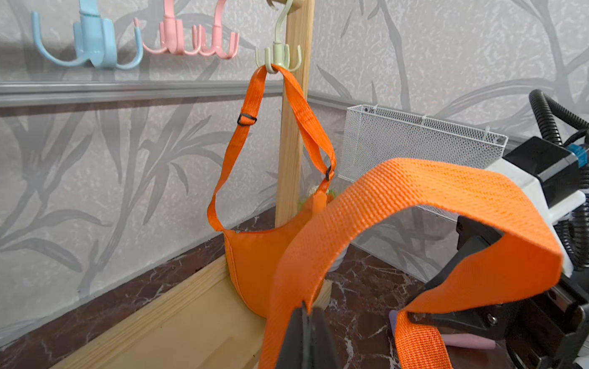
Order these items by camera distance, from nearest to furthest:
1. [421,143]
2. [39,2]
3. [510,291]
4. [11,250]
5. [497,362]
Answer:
[510,291]
[39,2]
[11,250]
[497,362]
[421,143]

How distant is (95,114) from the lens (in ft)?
1.759

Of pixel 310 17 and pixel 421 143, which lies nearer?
pixel 310 17

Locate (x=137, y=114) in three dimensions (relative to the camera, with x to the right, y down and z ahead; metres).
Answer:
(-0.324, -0.138, 0.592)

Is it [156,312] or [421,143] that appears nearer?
[156,312]

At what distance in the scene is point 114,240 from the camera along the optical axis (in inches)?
25.32

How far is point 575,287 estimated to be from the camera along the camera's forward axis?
0.588 ft

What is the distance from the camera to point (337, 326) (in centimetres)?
59.3

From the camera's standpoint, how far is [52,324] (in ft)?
1.805

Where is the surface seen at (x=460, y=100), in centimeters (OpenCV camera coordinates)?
(39.1, -18.6, 63.1)

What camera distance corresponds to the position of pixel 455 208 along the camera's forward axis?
9.8 centimetres

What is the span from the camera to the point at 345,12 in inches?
29.42

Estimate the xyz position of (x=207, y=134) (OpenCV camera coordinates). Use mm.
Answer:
(-224, -124, 742)

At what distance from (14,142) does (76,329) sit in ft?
1.047

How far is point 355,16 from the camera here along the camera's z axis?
73.1 centimetres

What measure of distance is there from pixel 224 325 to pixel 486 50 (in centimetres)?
75.9

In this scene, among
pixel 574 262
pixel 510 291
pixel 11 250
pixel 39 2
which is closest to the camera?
pixel 510 291

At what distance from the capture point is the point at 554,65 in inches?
20.15

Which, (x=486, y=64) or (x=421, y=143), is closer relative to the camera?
(x=486, y=64)

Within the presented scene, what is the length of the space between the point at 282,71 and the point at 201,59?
32.3 cm

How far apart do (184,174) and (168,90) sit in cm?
20.9

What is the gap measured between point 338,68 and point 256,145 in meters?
0.334

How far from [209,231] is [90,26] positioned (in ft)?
2.138
